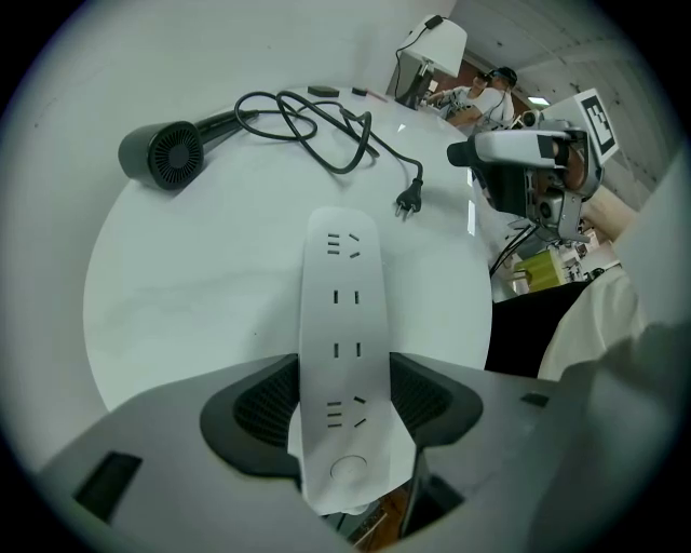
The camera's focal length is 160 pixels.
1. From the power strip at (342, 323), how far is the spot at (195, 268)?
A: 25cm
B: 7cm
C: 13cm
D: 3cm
C
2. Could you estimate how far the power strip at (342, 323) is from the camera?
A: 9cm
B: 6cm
A
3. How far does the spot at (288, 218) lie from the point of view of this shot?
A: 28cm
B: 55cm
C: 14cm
C
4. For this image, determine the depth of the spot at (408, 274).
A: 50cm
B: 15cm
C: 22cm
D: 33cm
B
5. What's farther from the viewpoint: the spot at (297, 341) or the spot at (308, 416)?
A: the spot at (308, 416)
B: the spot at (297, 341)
B
